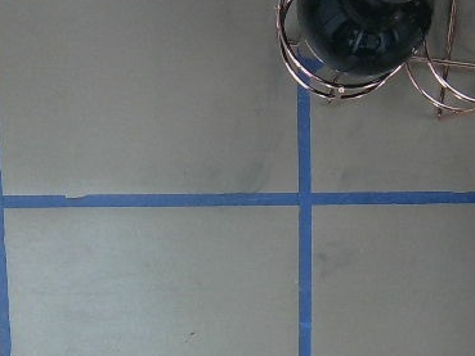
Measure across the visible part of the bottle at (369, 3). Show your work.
Real size ≈ 6.8 cm
Edge pixels: (298, 3), (431, 3)
Size in the image = 431 − 298 = 133 px
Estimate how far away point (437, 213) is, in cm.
48.4
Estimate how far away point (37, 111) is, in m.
0.467
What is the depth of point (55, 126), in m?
0.469
